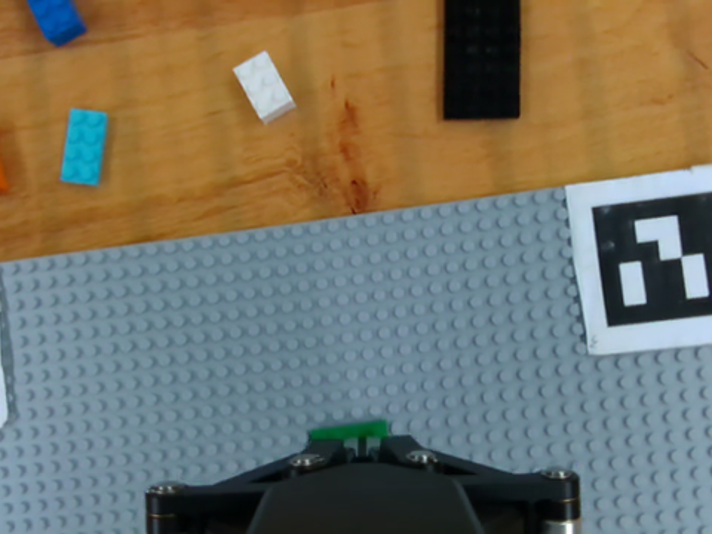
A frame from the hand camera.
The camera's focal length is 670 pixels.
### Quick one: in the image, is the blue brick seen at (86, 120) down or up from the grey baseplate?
Up

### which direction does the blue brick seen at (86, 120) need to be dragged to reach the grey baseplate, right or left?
Right

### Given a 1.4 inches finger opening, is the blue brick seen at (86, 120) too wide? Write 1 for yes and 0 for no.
0

